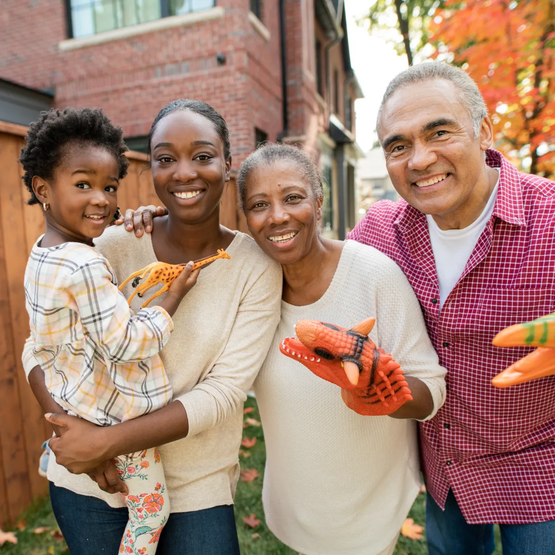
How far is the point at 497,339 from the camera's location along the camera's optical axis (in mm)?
1173

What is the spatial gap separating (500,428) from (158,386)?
1.40 meters

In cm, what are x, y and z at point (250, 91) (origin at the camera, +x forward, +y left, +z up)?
(781, 47, 320)

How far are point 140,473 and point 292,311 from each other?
0.87 meters

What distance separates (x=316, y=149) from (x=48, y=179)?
404 inches

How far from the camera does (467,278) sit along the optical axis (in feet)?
6.04

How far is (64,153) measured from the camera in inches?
67.8

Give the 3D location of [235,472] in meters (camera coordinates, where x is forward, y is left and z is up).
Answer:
(1.96, 0.18, -0.84)

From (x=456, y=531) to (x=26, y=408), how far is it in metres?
2.98

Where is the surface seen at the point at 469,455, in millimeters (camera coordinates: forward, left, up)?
(1961, -830, -772)

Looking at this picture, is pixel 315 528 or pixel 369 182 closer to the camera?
pixel 315 528

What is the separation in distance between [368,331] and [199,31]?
781 centimetres

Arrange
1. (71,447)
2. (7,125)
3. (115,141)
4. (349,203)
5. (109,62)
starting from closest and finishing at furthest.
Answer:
(71,447) → (115,141) → (7,125) → (109,62) → (349,203)

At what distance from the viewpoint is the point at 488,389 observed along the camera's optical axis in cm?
186

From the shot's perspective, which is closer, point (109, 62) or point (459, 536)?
point (459, 536)

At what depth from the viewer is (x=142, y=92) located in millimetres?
8125

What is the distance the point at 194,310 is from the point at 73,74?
8644 millimetres

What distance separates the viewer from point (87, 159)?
1.73 m

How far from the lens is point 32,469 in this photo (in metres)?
3.43

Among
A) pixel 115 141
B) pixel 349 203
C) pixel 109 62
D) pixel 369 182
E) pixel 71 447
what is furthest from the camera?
pixel 369 182

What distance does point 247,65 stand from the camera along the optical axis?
25.1 feet

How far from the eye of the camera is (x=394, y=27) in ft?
27.2

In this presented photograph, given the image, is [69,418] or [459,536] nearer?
[69,418]
